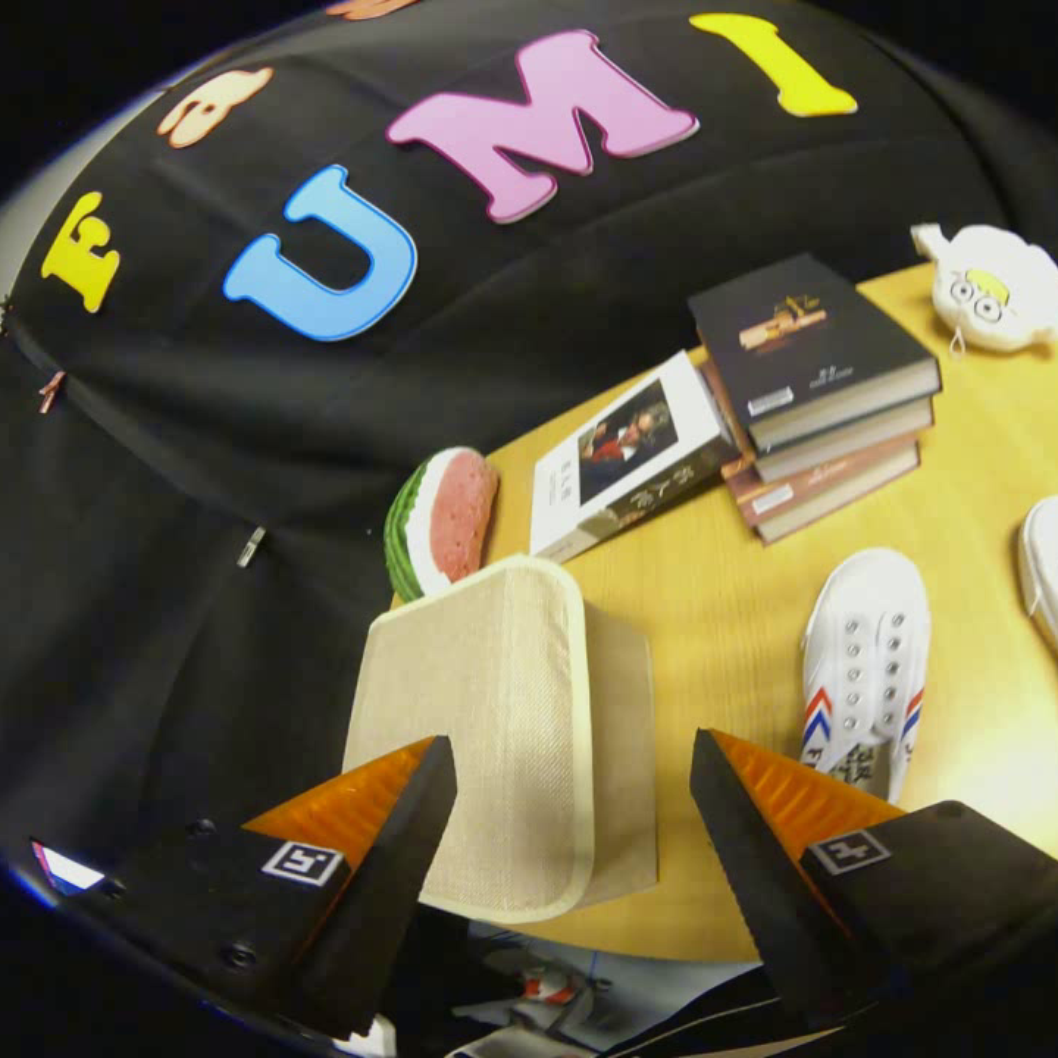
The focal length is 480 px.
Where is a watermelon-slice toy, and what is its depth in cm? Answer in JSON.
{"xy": [444, 520], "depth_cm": 62.6}
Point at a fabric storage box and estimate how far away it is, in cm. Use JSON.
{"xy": [517, 720], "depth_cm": 26.2}
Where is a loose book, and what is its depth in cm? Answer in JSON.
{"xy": [629, 470], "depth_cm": 49.7}
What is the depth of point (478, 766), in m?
0.254
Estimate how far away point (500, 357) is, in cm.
77.1
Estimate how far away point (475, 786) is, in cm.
24.8
